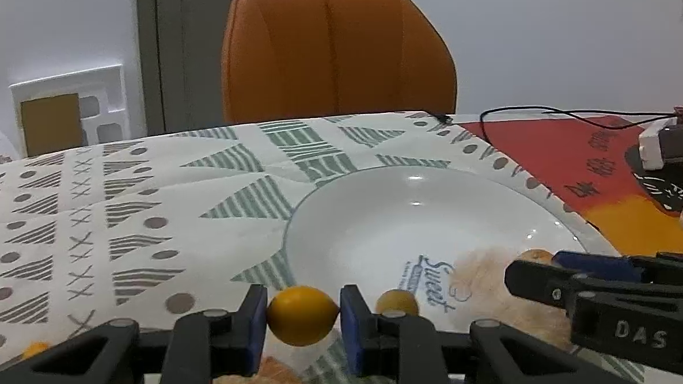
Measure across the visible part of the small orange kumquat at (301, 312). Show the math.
Actual size ~ 2.1 cm
Edges: (289, 344), (312, 287)
Size in pixels = sqrt((312 - 289)**2 + (344 - 287)**2) = 61 px
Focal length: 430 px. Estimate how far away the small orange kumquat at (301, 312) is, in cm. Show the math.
Distance from the camera = focal length * actual size / size in pixels = 430 * 2.1 / 61 = 14.8 cm
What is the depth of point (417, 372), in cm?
7.5
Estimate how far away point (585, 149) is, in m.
0.510
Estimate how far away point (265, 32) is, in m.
0.662
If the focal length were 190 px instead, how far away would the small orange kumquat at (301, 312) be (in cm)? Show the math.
Distance from the camera = focal length * actual size / size in pixels = 190 * 2.1 / 61 = 6.5 cm
